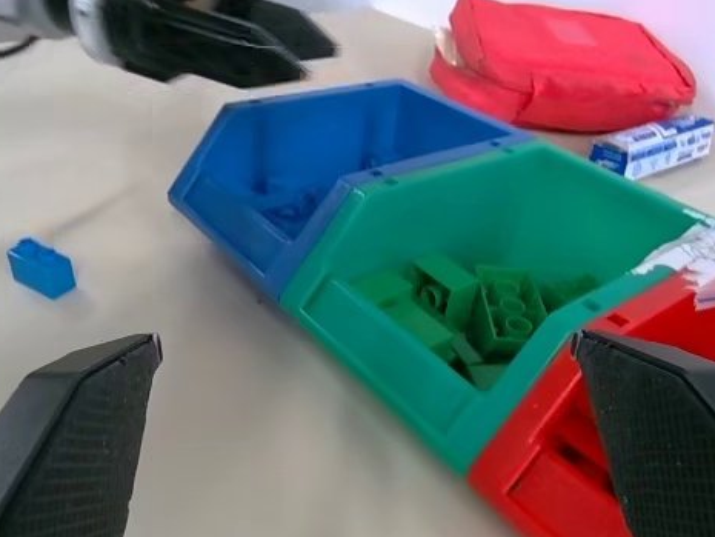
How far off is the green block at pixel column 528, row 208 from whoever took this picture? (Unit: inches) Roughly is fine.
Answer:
13 inches
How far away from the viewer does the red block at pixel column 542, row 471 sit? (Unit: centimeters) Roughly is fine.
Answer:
20 centimeters
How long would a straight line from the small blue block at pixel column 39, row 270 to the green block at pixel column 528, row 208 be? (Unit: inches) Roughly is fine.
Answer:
10 inches
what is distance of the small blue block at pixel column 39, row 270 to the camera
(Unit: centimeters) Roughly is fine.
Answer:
31 centimeters
